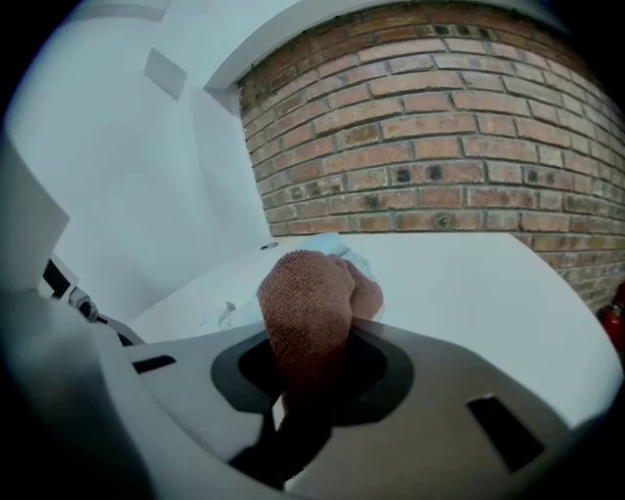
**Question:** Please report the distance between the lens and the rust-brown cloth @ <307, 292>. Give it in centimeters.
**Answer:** 6.3 centimeters.

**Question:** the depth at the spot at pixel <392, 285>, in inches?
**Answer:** I'd estimate 8.1 inches.

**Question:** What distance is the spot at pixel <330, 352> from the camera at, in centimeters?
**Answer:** Roughly 7.2 centimeters.

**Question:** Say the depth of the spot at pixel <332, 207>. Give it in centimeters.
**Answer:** The depth is 44.5 centimeters.

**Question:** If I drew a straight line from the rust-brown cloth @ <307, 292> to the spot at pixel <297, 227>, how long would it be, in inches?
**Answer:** About 19.5 inches, straight-line.

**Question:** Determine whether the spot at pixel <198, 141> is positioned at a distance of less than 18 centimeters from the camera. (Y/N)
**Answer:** N

